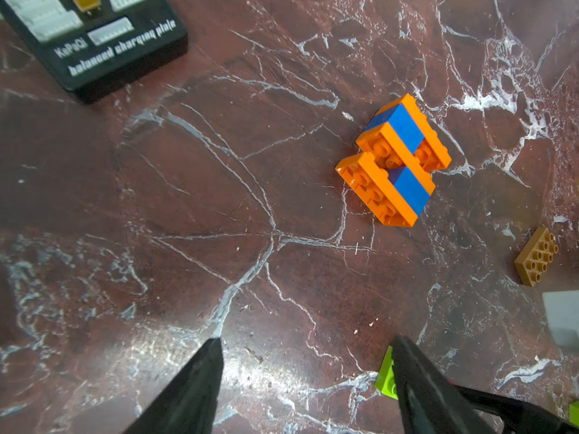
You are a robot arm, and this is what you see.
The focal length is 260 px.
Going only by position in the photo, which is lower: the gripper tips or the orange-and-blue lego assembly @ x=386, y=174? the gripper tips
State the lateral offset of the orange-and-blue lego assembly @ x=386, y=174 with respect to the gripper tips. 5.7 centimetres right
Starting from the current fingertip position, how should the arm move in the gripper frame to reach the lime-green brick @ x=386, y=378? 6.4 centimetres right, then 12.3 centimetres down, then 6.2 centimetres forward
